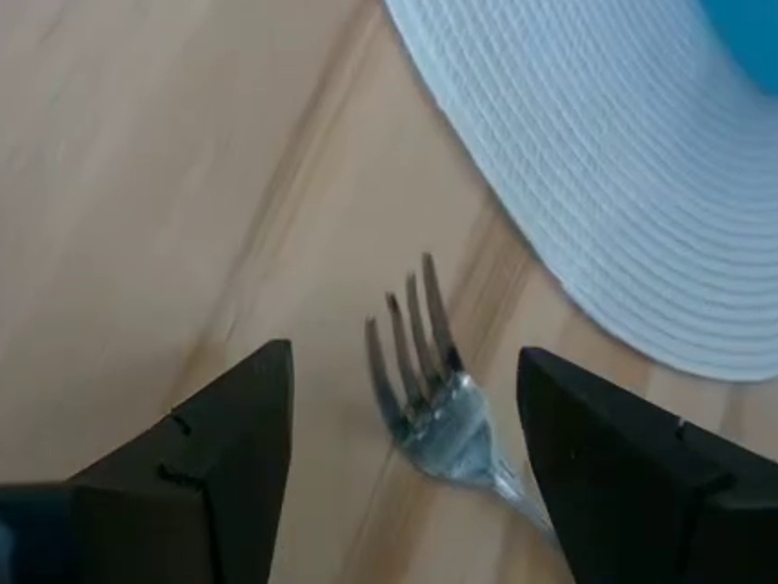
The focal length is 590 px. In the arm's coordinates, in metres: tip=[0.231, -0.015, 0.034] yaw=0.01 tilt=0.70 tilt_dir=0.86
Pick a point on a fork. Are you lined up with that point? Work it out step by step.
Fork: pixel (422, 392)
Spot straight below the gripper: (329, 373)
Error right in the picture ~ 0.027 m
Error up in the picture ~ -0.004 m
Picture right, in the arm's axes = (cos(yaw), sin(yaw)) = (cos(0.01), sin(0.01)) = (1.000, 0.010)
Picture up, in the arm's axes = (-sin(yaw), cos(yaw)) = (-0.010, 1.000)
Move = error right * picture right + error up * picture up = 0.027 * (1.000, 0.010) + (-0.004) * (-0.010, 1.000) = (0.027, -0.004) m
New position = tip + move = (0.231, -0.015) + (0.027, -0.004) = (0.258, -0.019) m
Distance to move = sqrt(0.027**2 + (-0.004)**2) = 0.027 m
Lined up (within 0.02 m)? 0.027 >= 0.02, so no
